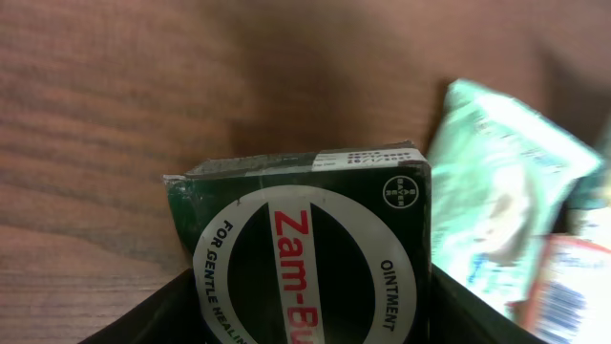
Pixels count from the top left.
If this photo were flipped left-to-right, on which side would the teal wipes pack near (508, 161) appear, left or right?
1) left
2) right
=> 1
Which sideways direction, left or right, would not bring the gripper nearer to the teal wipes pack as the camera sees it?
1) left
2) right
=> 1
